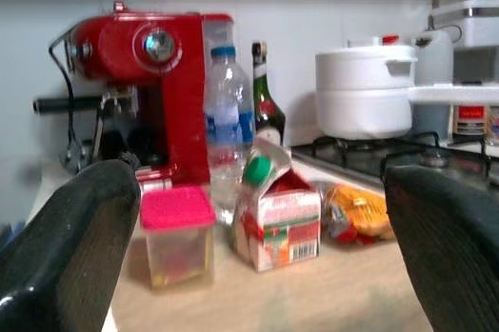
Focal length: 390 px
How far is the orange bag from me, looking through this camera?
0.391 m
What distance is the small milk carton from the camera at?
0.356 m
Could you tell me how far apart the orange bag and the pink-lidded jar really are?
0.186 m
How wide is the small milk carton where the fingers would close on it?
0.082 m
